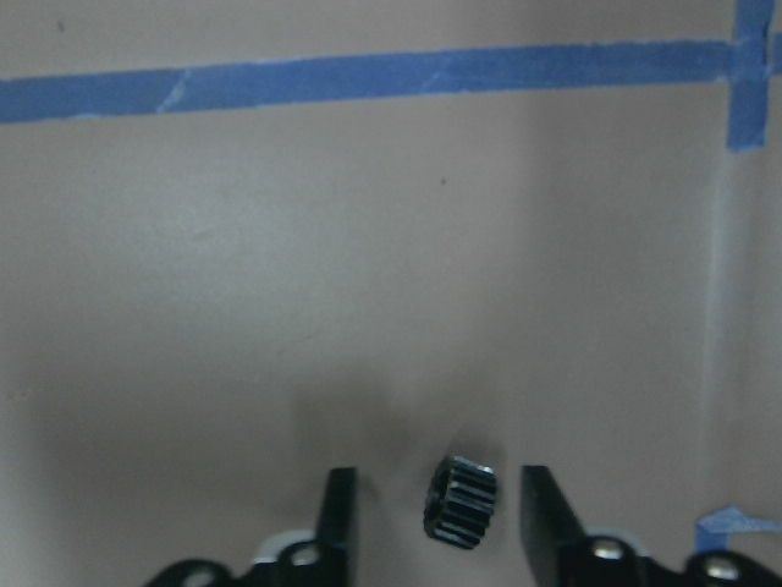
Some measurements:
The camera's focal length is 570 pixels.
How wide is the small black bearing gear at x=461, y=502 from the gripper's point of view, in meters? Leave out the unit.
0.019

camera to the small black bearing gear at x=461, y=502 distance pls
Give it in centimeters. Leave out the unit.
14.9

